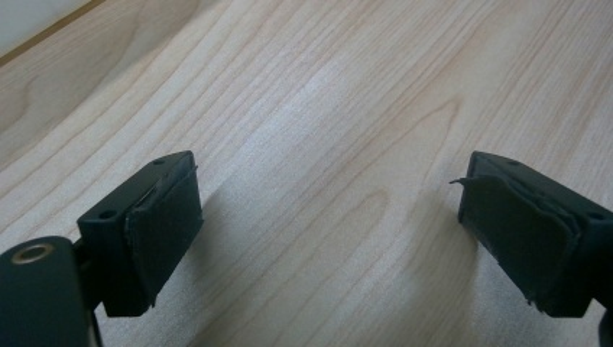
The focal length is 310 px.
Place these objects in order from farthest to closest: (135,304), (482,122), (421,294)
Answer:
(482,122) > (421,294) > (135,304)

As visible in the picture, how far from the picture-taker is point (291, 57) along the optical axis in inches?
5.01

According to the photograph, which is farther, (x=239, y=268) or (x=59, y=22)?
(x=59, y=22)

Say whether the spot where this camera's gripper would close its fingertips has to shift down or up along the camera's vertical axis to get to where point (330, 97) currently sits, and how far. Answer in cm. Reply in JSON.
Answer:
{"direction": "up", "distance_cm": 3.6}

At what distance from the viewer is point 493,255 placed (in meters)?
0.077

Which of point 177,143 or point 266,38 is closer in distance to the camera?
point 177,143

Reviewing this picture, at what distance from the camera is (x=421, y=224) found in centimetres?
9.9

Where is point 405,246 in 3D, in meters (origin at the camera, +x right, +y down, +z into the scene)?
(0.030, 0.022, 0.097)

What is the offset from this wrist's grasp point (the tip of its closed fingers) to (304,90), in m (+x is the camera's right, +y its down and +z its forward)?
(-0.010, -0.039, 0.007)

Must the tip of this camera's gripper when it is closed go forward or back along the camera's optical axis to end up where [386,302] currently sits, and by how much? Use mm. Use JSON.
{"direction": "back", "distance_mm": 23}

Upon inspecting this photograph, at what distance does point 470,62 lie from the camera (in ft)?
0.415

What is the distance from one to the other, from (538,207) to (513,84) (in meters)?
0.082

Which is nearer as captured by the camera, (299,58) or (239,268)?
(239,268)

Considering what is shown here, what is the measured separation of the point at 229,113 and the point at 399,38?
3.07 inches

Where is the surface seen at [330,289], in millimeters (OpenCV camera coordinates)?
(7, 34, 92)

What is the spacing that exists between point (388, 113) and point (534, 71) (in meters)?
0.064

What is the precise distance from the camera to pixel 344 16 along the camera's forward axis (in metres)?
0.137

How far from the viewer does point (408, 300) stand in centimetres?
9.0

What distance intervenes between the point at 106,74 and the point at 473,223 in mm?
141

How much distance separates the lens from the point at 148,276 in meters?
0.065

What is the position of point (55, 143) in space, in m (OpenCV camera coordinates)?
(-0.089, -0.011, 0.110)

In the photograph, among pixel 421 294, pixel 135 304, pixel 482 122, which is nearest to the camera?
pixel 135 304

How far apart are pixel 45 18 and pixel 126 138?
0.066 meters

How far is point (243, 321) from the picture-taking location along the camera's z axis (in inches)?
3.46

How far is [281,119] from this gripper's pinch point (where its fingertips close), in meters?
0.033

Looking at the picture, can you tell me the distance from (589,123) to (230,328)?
14.3 cm

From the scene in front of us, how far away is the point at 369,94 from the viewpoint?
120 mm
